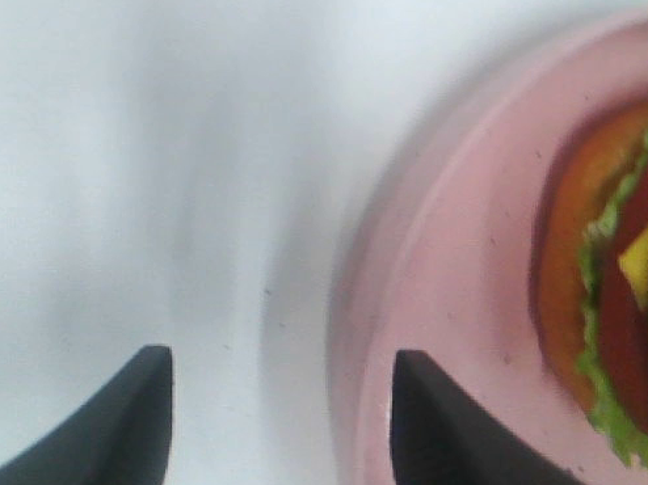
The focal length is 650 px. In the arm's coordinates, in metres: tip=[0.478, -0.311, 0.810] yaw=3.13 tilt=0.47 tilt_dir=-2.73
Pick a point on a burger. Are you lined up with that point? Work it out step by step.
Burger: pixel (644, 303)
Going straight down, the gripper lands at: (206, 321)
Gap right in the image ≈ 0.098 m
Gap up in the image ≈ 0.005 m
Image right, in the arm's axes = (cos(yaw), sin(yaw)) = (cos(3.13), sin(3.13)) = (-1.000, 0.012)
Image up, in the arm's axes = (-sin(yaw), cos(yaw)) = (-0.012, -1.000)
Move = gap right × image right + gap up × image up = 0.098 × (-1.000, 0.012) + 0.005 × (-0.012, -1.000) = (-0.098, -0.004) m
New position = tip + move = (0.478, -0.311) + (-0.098, -0.004) = (0.380, -0.315) m
Length of the move = √((-0.098)² + (-0.004)²) = 0.098 m
Lined up (within 0.02 m)? 0.098 ≥ 0.02, so no
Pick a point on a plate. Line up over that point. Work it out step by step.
Plate: pixel (447, 329)
Going straight down, the gripper lands at: (206, 321)
Gap right in the image ≈ 0.067 m
Gap up in the image ≈ -0.008 m
Image right, in the arm's axes = (cos(yaw), sin(yaw)) = (cos(3.13), sin(3.13)) = (-1.000, 0.012)
Image up, in the arm's axes = (-sin(yaw), cos(yaw)) = (-0.012, -1.000)
Move = gap right × image right + gap up × image up = 0.067 × (-1.000, 0.012) + (-0.008) × (-0.012, -1.000) = (-0.067, 0.009) m
New position = tip + move = (0.478, -0.311) + (-0.067, 0.009) = (0.411, -0.302) m
Length of the move = √((-0.067)² + 0.009²) = 0.068 m
Already lined up (within 0.02 m)? 0.068 ≥ 0.02, so no
